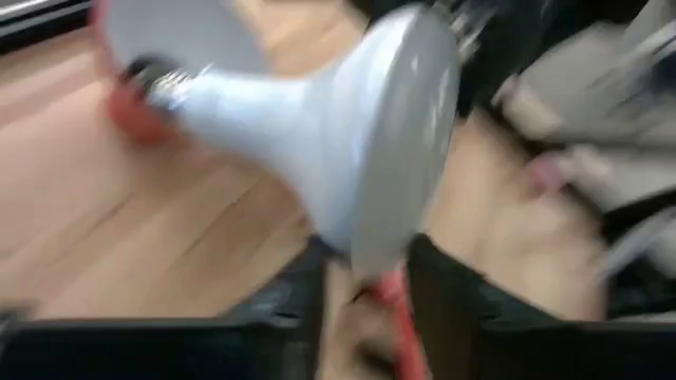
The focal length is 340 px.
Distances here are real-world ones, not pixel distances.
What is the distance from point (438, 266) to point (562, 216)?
29.35 inches

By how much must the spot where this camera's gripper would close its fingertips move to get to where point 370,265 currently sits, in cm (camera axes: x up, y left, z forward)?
(-0.6, 0.0, 0.7)

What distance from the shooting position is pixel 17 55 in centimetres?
29.6

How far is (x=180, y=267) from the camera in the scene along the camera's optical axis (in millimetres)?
289

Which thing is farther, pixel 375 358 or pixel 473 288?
pixel 375 358

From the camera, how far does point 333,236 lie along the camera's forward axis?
11.4 cm

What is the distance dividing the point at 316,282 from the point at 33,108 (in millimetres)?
340

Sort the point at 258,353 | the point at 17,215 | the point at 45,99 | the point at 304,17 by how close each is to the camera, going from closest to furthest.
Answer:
the point at 258,353
the point at 17,215
the point at 45,99
the point at 304,17

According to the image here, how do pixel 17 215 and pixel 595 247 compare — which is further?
pixel 595 247

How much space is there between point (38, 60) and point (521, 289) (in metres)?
0.64

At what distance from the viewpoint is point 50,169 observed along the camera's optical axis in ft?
0.89

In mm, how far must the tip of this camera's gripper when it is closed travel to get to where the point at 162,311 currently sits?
231

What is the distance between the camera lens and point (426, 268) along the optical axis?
3.31 inches

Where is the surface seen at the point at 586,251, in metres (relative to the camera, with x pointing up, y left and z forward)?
(-0.118, -0.493, 0.677)

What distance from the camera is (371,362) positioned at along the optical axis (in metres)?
0.34

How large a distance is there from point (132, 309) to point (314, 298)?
250 millimetres

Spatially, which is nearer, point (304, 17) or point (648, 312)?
point (304, 17)

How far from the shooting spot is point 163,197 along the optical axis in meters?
0.31

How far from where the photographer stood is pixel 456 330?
6.9 cm

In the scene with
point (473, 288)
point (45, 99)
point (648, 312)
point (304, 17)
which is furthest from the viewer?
point (648, 312)

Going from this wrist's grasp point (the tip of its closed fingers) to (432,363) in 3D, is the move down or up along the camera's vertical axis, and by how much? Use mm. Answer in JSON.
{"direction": "down", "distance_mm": 23}

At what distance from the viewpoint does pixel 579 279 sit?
2.022 ft

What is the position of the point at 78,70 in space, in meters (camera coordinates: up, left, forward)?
(0.115, 0.245, 0.318)

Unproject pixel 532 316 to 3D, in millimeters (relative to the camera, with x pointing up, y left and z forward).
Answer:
(-22, -34, 59)

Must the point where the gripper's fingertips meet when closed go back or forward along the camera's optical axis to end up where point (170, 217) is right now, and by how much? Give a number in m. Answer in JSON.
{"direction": "forward", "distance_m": 0.194}

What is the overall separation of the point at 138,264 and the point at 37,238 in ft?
0.23

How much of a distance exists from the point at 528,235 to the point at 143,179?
58.8cm
